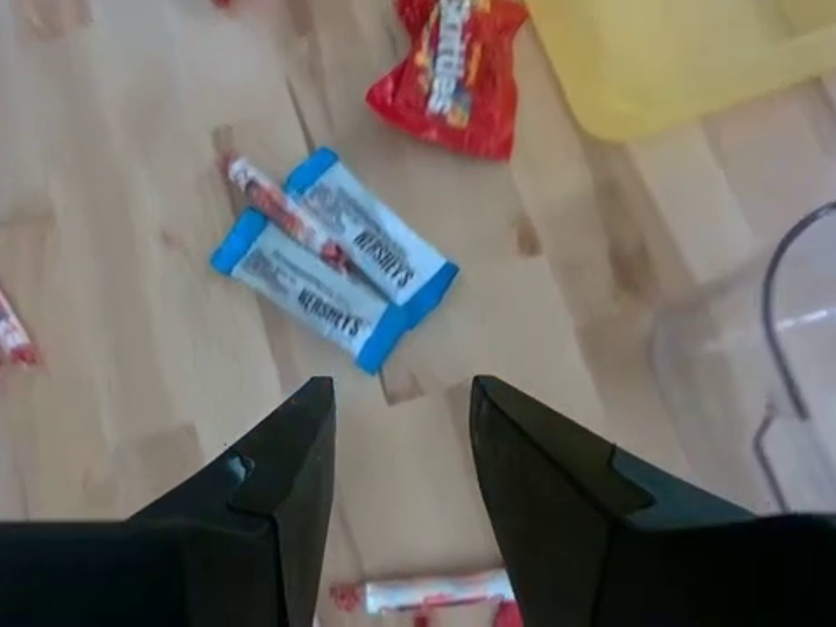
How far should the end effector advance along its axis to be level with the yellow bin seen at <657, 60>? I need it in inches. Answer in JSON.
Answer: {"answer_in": 7.5}
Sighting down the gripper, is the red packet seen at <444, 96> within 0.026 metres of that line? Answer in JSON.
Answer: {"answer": false}
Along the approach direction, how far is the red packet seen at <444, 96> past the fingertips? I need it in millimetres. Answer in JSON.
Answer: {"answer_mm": 178}
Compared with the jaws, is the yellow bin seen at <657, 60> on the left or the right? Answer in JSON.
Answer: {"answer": "right"}
